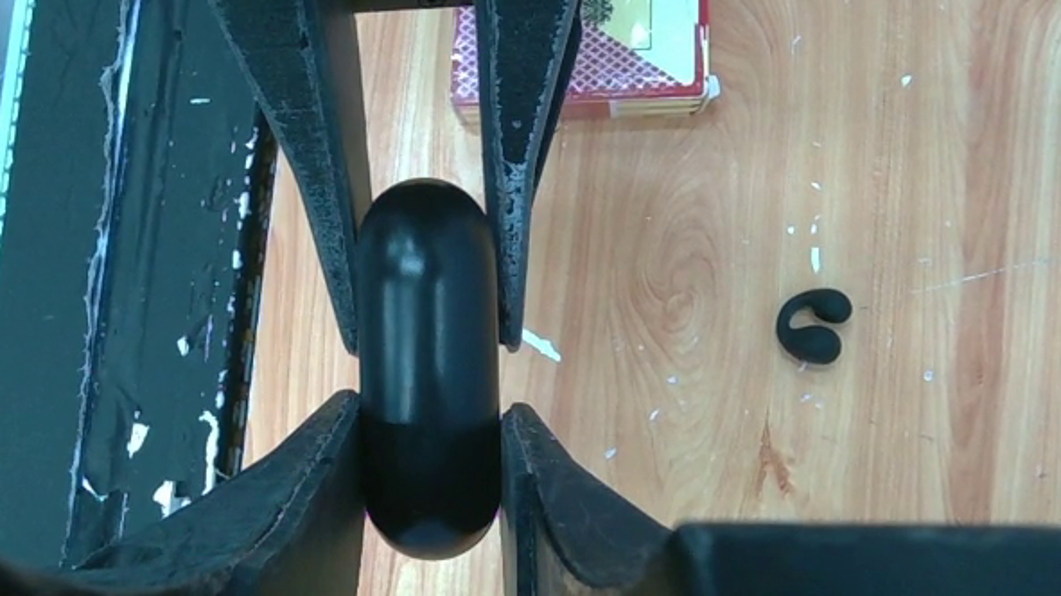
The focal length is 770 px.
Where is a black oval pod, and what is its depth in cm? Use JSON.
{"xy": [426, 280], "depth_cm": 12.4}
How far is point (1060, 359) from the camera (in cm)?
25.3
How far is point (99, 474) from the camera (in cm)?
32.6
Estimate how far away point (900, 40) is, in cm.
27.0
